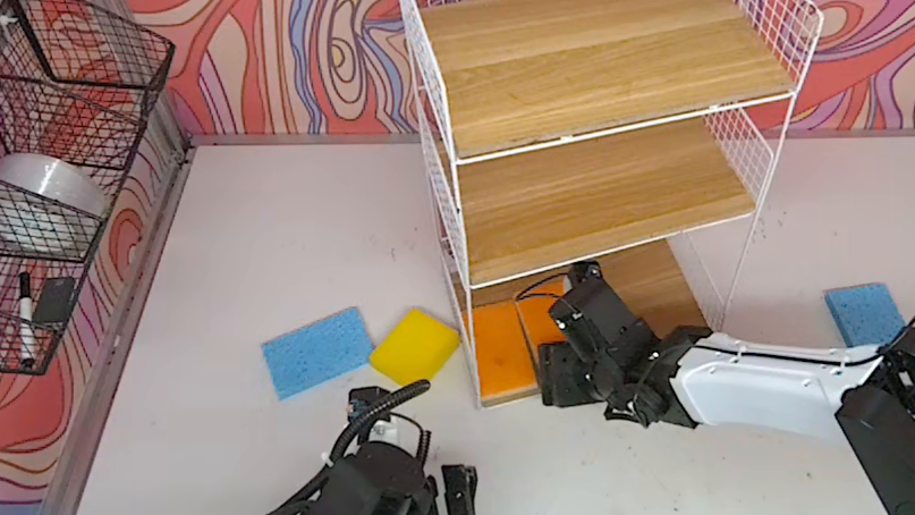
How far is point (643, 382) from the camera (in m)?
0.71
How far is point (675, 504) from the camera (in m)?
0.88
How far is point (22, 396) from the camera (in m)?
0.90
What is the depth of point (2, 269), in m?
0.76
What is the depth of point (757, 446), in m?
0.93
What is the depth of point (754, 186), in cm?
81.6
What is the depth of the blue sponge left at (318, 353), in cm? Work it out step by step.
Opposite edges: (271, 373), (365, 333)
Real size ≈ 11.6 cm
Size in the image = sqrt((365 - 271)^2 + (373 - 333)^2) = 102 px
Focal length ≈ 830 px
Depth = focal length * real size / size in the image = 830 * 11.6 / 102 = 94.4 cm
